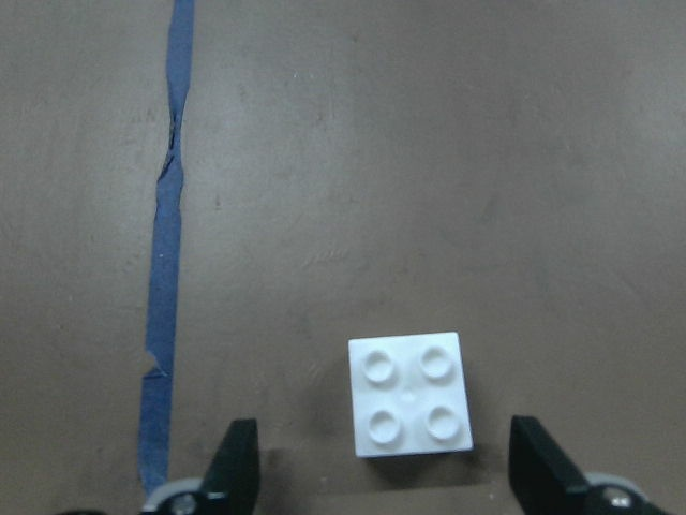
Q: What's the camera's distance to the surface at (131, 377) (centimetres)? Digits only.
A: 16.3
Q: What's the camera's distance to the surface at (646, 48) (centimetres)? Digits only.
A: 18.8
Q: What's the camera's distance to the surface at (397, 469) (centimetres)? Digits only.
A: 15.1
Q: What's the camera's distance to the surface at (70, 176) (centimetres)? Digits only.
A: 18.6
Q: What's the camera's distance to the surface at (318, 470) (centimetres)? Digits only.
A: 15.2
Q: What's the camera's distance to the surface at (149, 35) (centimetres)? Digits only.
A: 20.3
